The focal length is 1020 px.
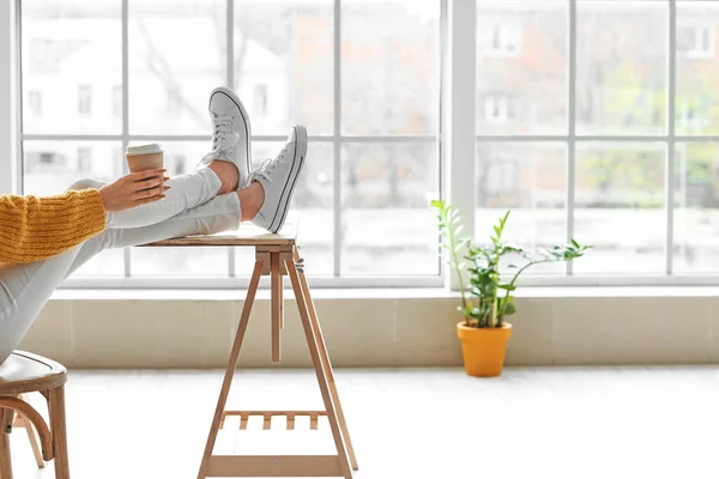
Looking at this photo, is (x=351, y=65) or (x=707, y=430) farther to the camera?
(x=351, y=65)

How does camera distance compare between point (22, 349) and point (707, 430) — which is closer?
point (707, 430)

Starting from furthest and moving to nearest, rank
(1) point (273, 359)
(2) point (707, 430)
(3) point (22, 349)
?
1. (3) point (22, 349)
2. (2) point (707, 430)
3. (1) point (273, 359)

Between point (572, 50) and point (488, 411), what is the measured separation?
1884 mm

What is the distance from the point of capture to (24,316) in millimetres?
2488

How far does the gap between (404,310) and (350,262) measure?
432 mm

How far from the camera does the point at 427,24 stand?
4797 mm

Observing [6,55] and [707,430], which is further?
[6,55]

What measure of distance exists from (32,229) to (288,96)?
248cm

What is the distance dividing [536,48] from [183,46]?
164 centimetres

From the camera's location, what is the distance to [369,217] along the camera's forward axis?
4809 mm

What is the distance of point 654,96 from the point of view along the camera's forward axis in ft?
15.9

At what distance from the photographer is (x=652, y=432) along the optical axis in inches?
137

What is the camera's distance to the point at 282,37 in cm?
475

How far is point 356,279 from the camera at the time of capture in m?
4.79

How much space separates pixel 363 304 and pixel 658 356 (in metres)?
1.35

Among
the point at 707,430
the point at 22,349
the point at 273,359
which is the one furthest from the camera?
the point at 22,349

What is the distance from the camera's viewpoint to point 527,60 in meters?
4.80

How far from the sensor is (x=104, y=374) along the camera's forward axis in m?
4.37

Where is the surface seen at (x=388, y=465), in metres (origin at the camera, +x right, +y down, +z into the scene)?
(0.09, 0.69, 3.12)

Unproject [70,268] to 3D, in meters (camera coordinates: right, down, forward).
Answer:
(-0.77, 0.08, 2.73)

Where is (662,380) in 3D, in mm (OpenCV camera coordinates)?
(1268, 590, 4285)

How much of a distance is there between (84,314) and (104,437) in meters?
1.13
